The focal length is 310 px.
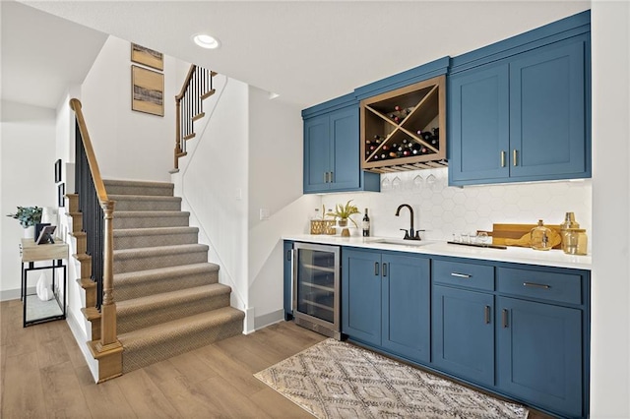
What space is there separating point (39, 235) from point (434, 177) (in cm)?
421

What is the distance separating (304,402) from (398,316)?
39.7 inches

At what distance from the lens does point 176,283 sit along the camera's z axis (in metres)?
3.28

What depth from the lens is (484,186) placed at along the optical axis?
8.63ft

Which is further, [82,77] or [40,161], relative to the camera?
[40,161]

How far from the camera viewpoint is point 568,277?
1.81m

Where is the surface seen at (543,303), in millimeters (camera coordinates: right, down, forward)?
(1394, 573, 1902)

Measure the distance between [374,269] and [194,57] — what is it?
2.30 meters

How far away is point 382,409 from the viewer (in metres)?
1.98

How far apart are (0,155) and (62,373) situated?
10.7 ft

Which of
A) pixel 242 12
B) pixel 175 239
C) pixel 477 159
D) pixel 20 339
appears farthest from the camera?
pixel 175 239

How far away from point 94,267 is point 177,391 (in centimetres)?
131

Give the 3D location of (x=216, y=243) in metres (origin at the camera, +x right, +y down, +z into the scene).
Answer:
(-1.18, 0.40, 3.71)

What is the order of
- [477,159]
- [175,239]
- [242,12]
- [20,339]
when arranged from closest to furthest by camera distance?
[242,12] < [477,159] < [20,339] < [175,239]

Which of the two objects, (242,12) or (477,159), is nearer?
(242,12)

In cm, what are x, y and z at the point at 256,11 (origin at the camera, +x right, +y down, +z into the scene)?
(-36, -121, 190)

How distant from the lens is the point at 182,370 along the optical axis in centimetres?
247

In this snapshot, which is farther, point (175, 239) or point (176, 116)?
point (176, 116)

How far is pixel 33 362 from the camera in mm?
2533

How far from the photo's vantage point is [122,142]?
4848mm

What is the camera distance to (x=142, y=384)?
2262mm

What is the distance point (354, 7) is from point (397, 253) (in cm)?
178

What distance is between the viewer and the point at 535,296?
1933mm
